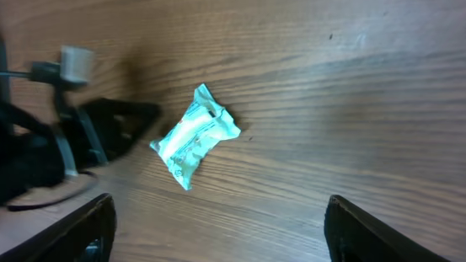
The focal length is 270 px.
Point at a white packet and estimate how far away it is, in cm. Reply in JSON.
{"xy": [206, 126], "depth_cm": 33.6}
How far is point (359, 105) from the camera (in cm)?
27.8
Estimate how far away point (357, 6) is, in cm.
26.9
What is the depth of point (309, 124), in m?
0.303
